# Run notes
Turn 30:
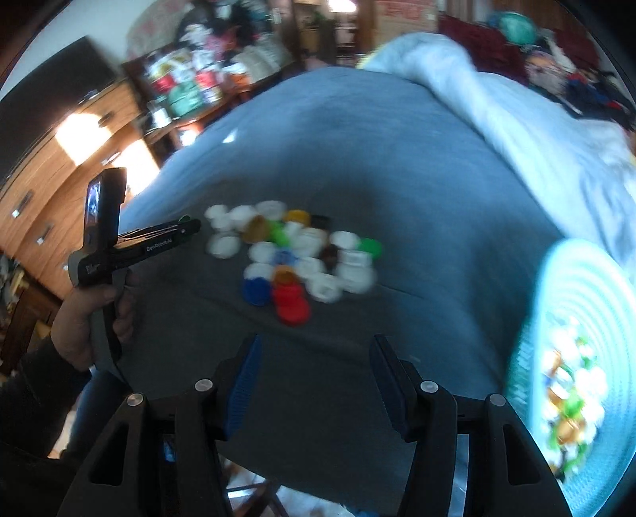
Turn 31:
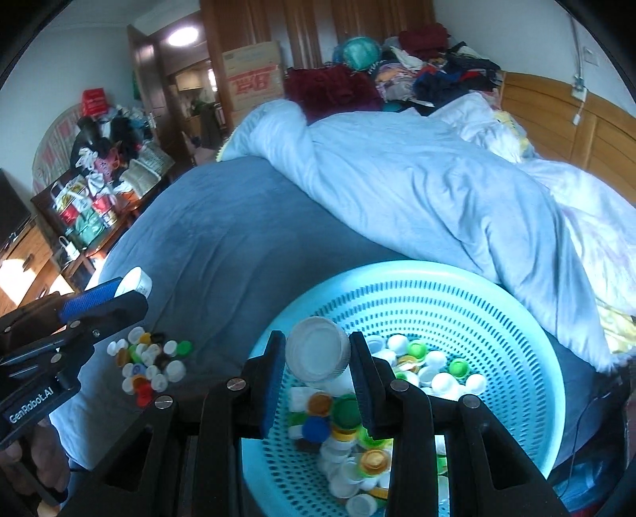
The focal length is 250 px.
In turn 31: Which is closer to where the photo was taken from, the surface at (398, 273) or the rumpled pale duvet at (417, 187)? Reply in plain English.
The surface at (398, 273) sits closer.
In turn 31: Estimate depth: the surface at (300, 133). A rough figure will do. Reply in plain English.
About 31 inches from the camera.
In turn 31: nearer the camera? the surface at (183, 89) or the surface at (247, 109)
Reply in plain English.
It's the surface at (247, 109).
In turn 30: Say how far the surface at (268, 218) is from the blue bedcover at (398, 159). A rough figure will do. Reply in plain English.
My estimate is 11 inches.
